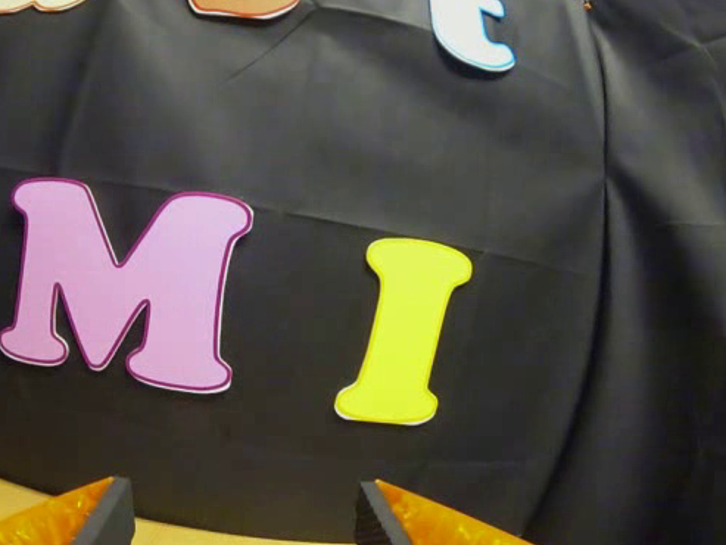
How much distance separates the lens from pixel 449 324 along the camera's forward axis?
2.277 feet

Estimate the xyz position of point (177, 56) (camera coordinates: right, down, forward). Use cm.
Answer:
(-27.1, -39.0, 62.7)

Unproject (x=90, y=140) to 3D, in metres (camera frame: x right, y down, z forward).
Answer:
(-0.397, -0.230, 0.593)

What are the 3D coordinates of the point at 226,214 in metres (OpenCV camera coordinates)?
(-0.188, -0.092, 0.628)

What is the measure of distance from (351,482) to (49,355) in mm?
511

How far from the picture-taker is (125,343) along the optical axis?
1.958 ft

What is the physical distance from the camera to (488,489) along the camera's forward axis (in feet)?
2.327

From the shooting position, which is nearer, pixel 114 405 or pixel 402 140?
pixel 114 405

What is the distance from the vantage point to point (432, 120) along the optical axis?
0.704m

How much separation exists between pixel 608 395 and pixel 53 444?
917mm

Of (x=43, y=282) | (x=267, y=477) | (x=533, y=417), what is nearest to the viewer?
(x=43, y=282)

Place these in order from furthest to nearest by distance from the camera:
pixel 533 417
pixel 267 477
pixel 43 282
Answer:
pixel 533 417
pixel 267 477
pixel 43 282

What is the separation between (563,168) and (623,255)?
198 millimetres

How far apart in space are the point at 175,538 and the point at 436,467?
0.448 m

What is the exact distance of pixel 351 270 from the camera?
2.177ft

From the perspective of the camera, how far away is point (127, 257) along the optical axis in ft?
1.963

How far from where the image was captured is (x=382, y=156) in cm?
68.2

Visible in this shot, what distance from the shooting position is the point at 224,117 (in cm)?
63.7

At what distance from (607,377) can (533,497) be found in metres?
0.268

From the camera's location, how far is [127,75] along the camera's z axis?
1.994 feet

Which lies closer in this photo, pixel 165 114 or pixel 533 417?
pixel 165 114

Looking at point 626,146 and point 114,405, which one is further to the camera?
point 626,146

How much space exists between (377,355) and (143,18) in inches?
28.34
